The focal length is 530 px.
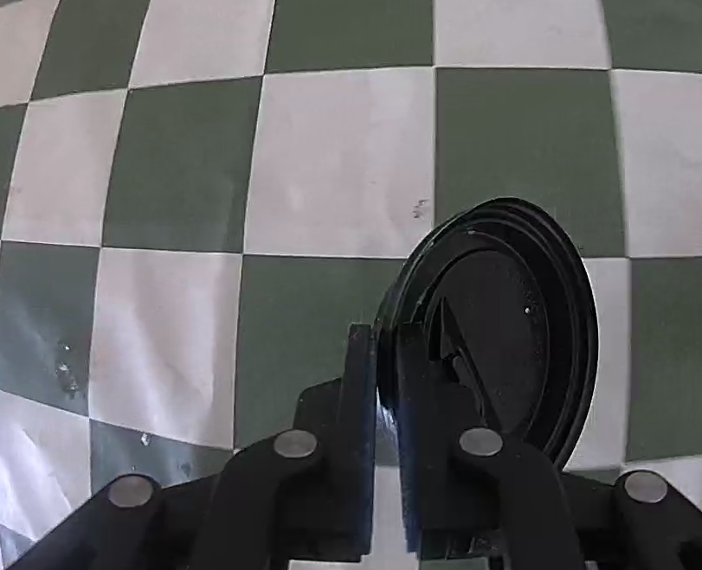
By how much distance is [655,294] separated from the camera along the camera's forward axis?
18.1 cm

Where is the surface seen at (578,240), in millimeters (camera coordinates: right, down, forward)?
(87, -15, 189)

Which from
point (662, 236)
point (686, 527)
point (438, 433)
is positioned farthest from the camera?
point (662, 236)

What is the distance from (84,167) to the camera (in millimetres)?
234

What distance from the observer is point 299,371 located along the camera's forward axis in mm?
204

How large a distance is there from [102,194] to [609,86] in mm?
235

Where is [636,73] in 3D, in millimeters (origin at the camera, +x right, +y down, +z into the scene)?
(123, -88, 190)

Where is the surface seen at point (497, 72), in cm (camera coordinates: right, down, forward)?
(6.1, -8.8, 20.2)

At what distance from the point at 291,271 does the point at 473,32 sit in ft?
0.421

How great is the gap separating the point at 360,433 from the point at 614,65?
0.193 metres

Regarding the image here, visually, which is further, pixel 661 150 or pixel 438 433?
pixel 661 150

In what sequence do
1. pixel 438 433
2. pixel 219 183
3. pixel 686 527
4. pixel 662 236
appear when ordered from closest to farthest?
pixel 686 527, pixel 438 433, pixel 662 236, pixel 219 183

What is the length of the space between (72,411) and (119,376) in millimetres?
35

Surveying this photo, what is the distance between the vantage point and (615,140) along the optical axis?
0.189m

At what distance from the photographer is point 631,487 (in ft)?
0.217

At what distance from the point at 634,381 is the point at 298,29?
0.208 m

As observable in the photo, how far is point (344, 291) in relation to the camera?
0.669 ft

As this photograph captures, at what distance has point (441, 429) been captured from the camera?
0.280 ft

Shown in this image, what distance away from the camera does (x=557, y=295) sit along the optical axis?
13.5 centimetres

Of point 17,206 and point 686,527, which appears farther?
point 17,206

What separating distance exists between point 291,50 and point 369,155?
6.4 centimetres

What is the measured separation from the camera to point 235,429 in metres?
0.206

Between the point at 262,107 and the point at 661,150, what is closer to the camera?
the point at 661,150
